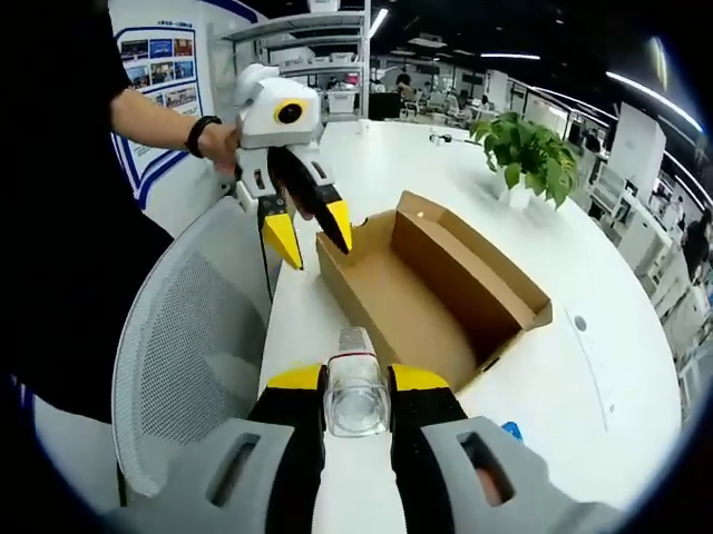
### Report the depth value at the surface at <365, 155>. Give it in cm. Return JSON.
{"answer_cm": 88.3}

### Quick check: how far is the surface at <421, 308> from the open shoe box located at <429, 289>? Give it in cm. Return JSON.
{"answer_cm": 4.4}

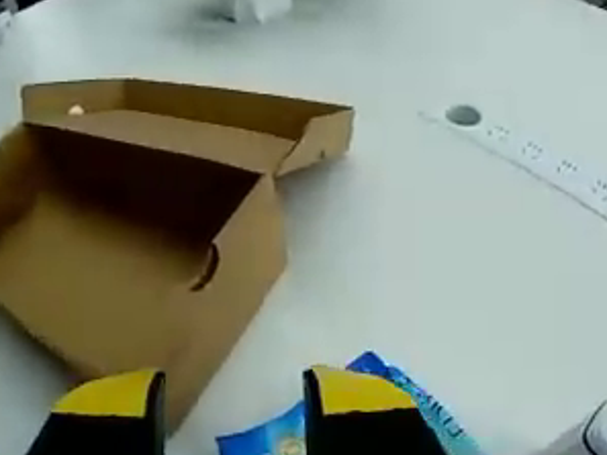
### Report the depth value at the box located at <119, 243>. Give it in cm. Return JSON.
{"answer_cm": 35.2}

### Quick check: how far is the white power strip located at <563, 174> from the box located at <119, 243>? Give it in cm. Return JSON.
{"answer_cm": 41.9}

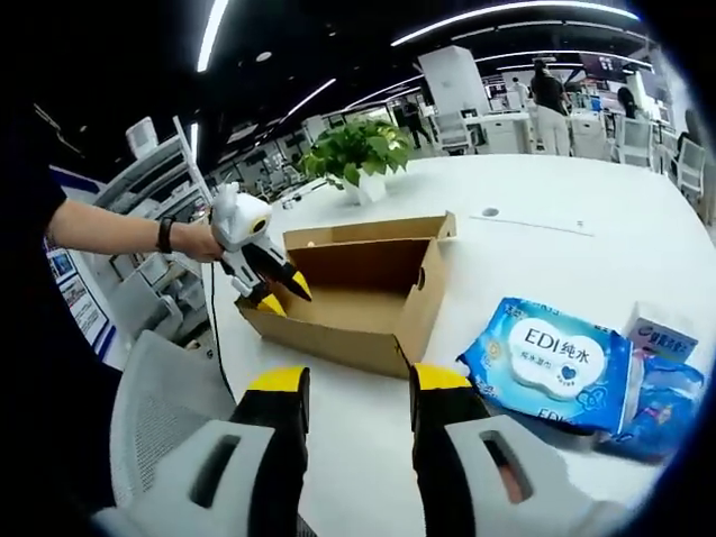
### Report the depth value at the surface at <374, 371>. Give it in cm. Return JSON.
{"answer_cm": 26.3}

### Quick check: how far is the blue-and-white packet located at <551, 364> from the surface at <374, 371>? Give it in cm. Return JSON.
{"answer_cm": 19.5}

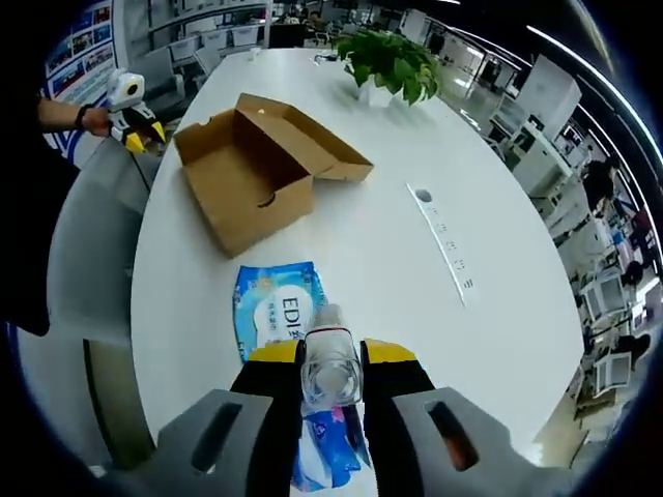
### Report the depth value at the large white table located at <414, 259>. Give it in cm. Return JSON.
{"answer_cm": 36.6}

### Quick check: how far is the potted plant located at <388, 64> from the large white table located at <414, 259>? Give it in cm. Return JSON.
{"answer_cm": 56.5}

